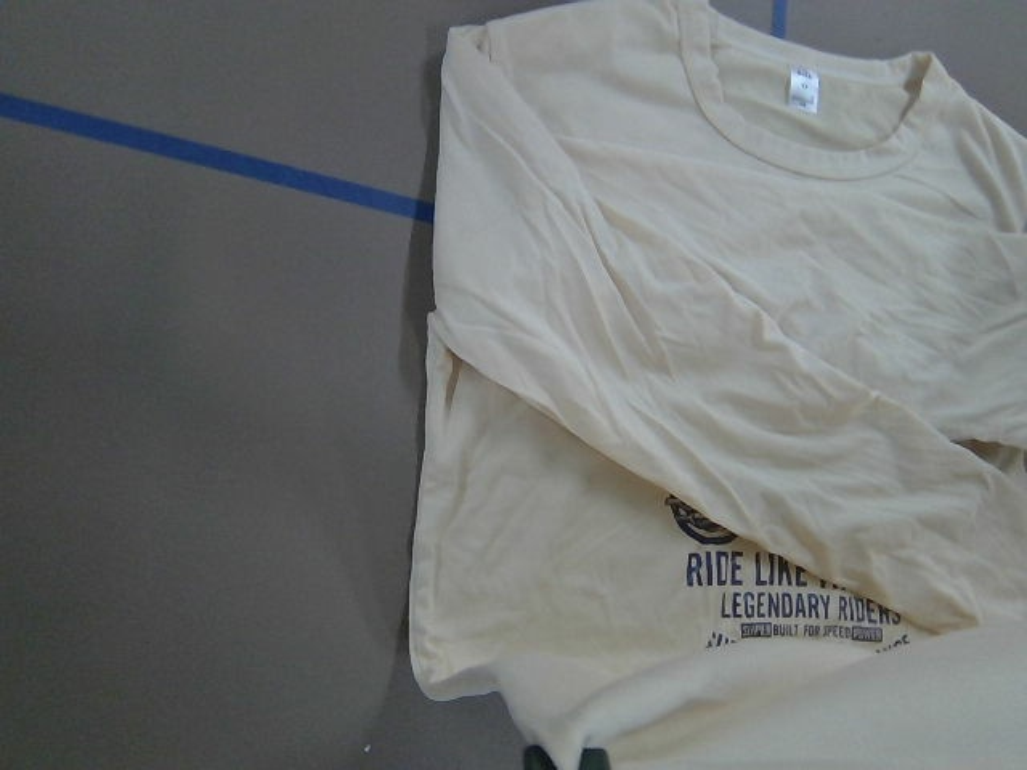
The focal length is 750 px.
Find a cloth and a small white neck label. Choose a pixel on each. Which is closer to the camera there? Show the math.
Cloth: at (726, 488), depth: about 38.4 cm
Small white neck label: at (804, 89), depth: about 44.0 cm
Comparison: 38.4 < 44.0
Closer to the camera: cloth
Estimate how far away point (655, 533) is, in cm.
37.3
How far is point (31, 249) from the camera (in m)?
0.306
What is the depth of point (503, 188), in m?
0.372
